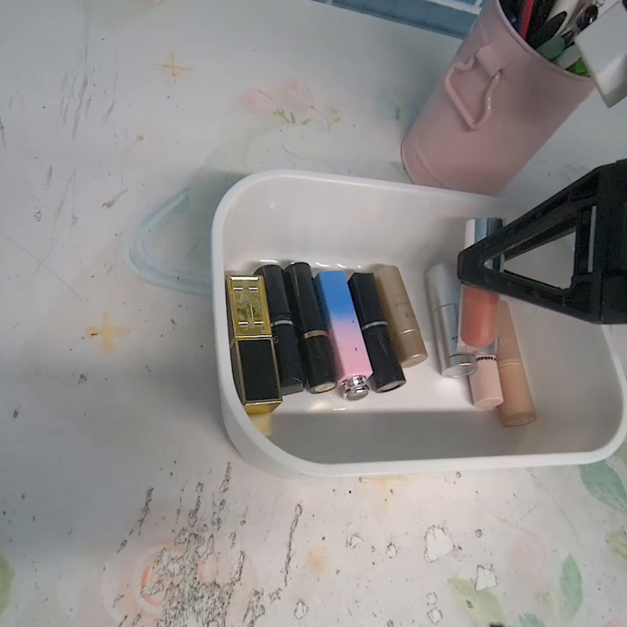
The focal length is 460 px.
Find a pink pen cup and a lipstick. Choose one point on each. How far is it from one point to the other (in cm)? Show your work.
Pink pen cup: at (503, 100), depth ≈ 30.1 cm
Lipstick: at (385, 378), depth ≈ 29.1 cm
Difference in the image plane ≈ 19.0 cm
Depth difference = 30.1 - 29.1 = 1.0 cm
Straight-line distance = √(difference in the image plane² + depth difference²) = √(19.0² + 1.0²) = 19.0 cm
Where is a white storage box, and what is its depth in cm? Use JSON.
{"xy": [335, 222], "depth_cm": 30.0}
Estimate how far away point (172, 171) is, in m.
0.32
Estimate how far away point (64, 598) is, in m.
0.22
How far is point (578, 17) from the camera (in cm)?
26.8
